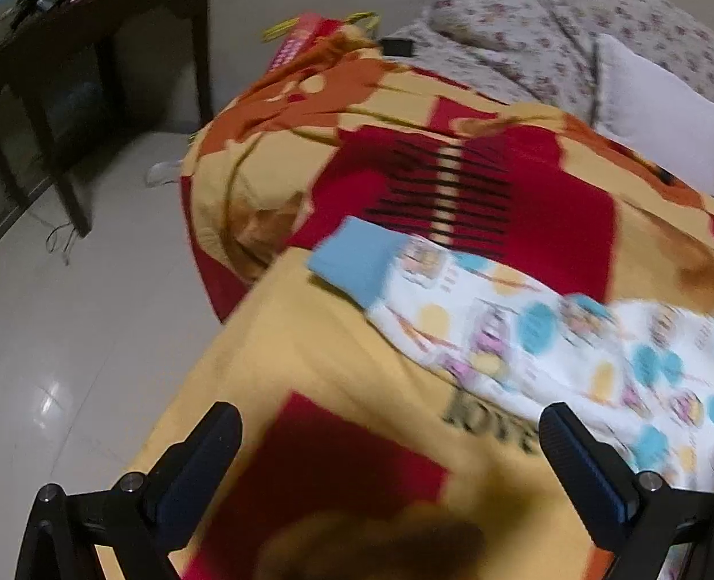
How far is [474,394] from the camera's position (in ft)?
0.548

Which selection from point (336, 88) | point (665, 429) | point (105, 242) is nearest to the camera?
point (665, 429)

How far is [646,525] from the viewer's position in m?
0.040

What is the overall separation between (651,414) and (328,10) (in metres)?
1.350

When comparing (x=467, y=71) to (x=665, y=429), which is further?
(x=467, y=71)

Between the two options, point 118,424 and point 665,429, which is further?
point 118,424

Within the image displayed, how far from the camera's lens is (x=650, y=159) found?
457mm

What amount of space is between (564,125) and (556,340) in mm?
338

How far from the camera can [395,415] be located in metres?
0.164

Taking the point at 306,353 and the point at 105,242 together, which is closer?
the point at 306,353

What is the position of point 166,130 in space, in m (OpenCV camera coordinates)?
(-0.999, -0.817, 1.494)

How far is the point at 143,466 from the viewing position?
0.459 ft

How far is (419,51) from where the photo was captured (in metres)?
0.626

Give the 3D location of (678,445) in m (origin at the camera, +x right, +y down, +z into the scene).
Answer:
(0.185, 0.090, 0.125)

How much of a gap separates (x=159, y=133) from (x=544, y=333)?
1914 millimetres

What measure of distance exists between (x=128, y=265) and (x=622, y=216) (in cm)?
119.0

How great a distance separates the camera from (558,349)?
0.548ft

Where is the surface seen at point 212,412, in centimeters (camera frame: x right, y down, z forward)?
(-4.5, 3.7, 9.7)

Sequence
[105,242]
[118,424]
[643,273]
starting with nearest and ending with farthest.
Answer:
[643,273] < [118,424] < [105,242]

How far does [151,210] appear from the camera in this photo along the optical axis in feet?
3.614

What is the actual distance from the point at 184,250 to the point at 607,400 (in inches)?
43.15

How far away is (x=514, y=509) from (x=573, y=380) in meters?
0.075

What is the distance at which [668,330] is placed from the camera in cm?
17.1
